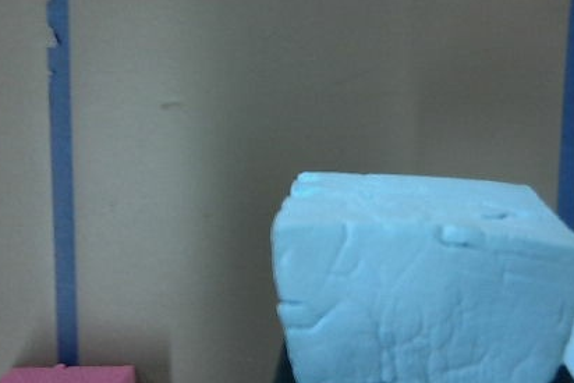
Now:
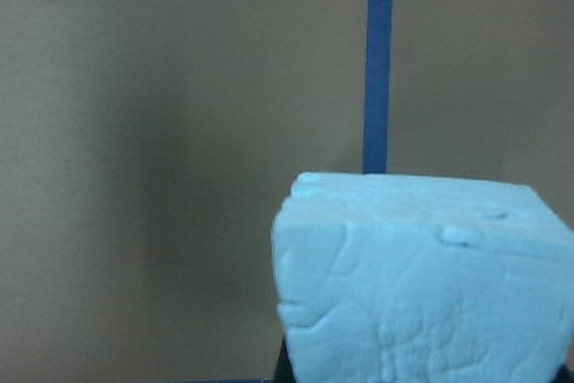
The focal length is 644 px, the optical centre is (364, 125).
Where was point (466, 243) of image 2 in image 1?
moved
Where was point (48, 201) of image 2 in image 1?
[171, 250]
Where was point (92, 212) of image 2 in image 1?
[207, 259]
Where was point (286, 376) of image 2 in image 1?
on the gripper
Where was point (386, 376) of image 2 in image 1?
moved
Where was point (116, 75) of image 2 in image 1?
[230, 146]
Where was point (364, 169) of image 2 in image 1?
hidden
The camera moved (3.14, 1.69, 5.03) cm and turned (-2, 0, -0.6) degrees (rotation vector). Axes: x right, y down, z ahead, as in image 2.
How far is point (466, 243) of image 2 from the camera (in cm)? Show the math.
Match in image 1: it moved, so can't triangulate
Depth by eye ≈ 13.3 cm
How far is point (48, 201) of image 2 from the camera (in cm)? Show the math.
Match in image 1: (171, 250)
Lens distortion: small
With the camera's turn undone = (171, 250) rotated by (2, 0, 0.6) degrees = (171, 225)
Disparity in x = 171 − 48 = 123 px
Pixels from centre = 171 − 364 = -193 px
Depth = (focal length × move right − pixels from centre × move ahead) / disparity = (644 × 3.14 − (-193) × 5.03) / 123 = (2022.16 − (-970.79)) / 123 = 2992.95 / 123 = 24.3 cm
